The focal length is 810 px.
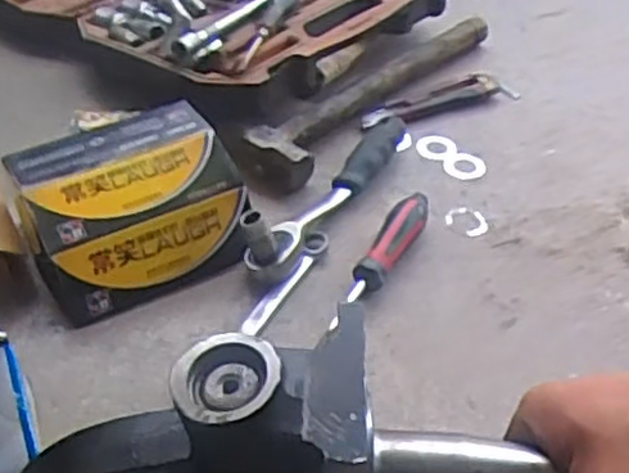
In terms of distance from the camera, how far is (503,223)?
2.468 feet

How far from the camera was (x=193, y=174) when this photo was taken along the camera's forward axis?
68.5 centimetres

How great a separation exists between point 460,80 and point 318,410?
0.656 m

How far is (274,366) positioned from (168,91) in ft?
1.802

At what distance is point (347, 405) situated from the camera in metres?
0.325

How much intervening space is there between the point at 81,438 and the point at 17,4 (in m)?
0.706

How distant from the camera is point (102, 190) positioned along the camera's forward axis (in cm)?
66.4

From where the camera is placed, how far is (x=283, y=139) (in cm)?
76.9

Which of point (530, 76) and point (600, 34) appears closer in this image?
point (530, 76)

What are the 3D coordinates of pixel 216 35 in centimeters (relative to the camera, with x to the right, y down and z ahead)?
(-10.1, -20.6, 82.8)

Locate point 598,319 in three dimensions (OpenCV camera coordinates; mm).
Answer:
(236, 69, 669)

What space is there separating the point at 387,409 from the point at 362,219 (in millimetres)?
204

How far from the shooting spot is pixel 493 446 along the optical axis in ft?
1.200

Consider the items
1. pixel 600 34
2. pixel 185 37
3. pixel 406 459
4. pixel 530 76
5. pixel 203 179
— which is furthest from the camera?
pixel 600 34

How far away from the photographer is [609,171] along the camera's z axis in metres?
0.813

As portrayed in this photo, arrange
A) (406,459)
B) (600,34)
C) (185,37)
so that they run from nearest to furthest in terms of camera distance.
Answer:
(406,459) < (185,37) < (600,34)

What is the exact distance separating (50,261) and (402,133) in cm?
36.6

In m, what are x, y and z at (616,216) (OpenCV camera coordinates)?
(0.285, -0.019, 0.760)

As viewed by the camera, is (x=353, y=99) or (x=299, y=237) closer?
(x=299, y=237)

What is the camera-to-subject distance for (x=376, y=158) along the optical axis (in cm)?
77.1

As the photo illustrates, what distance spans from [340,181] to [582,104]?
0.327 metres

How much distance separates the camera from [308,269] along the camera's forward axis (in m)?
0.691

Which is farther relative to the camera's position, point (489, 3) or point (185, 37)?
point (489, 3)
